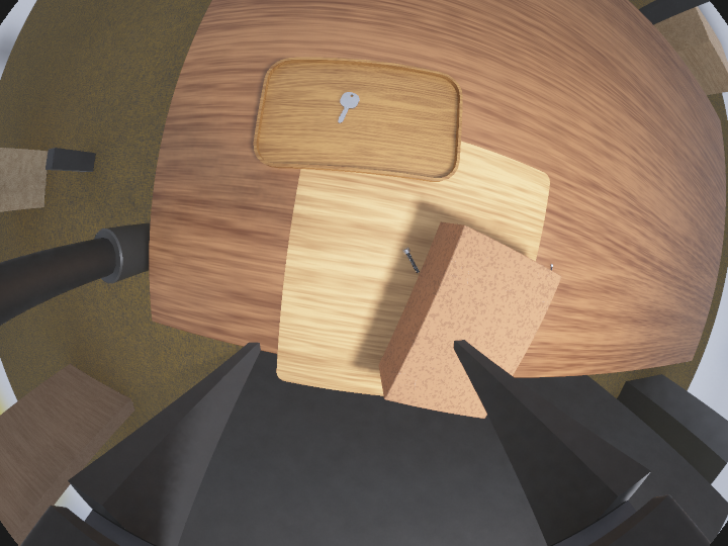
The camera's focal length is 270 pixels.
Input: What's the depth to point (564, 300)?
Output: 0.362 m
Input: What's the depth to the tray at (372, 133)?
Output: 0.299 m
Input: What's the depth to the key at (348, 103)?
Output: 0.286 m
